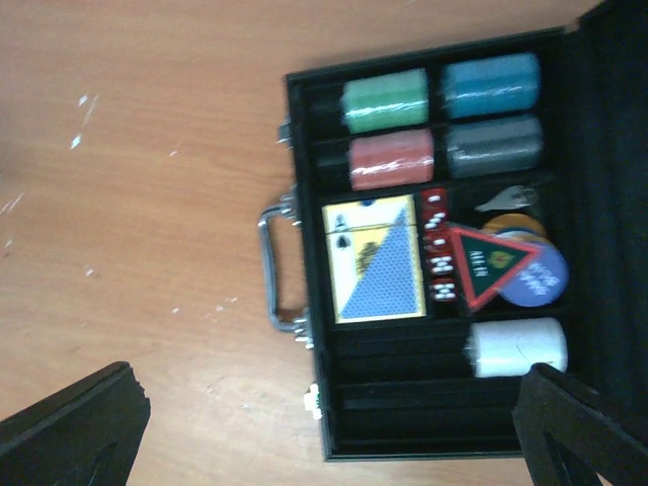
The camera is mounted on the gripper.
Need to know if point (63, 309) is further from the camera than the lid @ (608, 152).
yes

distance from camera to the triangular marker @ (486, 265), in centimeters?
28.3

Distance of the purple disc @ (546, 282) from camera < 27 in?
yes

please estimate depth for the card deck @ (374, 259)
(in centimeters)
29.6

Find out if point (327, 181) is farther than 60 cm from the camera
no

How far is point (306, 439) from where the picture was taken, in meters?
0.332

